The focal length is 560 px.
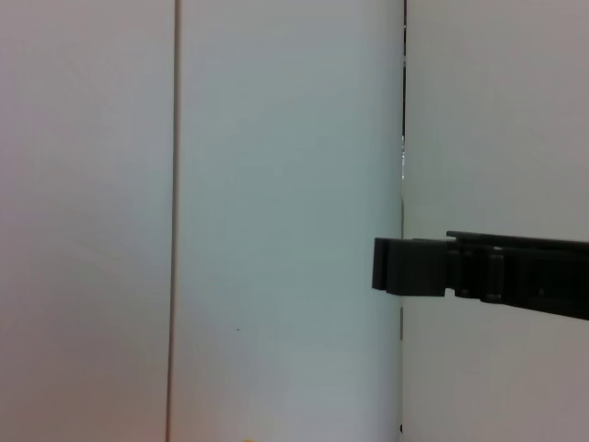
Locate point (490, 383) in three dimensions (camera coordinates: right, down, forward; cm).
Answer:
(24.4, 19.4, 68.3)

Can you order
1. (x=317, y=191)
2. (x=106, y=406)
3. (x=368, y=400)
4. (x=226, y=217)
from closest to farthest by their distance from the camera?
1. (x=106, y=406)
2. (x=226, y=217)
3. (x=317, y=191)
4. (x=368, y=400)

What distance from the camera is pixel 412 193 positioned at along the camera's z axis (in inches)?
29.12

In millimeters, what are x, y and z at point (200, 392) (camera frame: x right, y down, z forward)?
(-73, 141, 468)

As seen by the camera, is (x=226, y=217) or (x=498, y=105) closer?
(x=226, y=217)

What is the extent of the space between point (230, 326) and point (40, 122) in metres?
0.232

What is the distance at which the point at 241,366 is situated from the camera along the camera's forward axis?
508 mm

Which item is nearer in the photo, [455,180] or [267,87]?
[267,87]

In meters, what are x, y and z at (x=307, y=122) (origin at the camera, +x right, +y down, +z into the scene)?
(0.020, -0.104, 0.579)

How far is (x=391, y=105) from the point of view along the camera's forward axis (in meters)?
0.716

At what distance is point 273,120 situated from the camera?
53.6cm

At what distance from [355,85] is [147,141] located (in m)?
0.307

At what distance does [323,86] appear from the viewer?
0.600 metres

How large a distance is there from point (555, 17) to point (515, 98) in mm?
94

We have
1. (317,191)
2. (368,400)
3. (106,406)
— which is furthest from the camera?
(368,400)

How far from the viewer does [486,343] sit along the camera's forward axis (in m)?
0.686

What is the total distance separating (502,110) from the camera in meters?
0.665

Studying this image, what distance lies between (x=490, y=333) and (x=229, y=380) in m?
0.350

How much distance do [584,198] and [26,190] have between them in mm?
554

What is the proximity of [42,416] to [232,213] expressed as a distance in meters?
0.216

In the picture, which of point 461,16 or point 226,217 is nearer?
point 226,217

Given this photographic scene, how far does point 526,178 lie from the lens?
25.69 inches

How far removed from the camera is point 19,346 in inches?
13.84
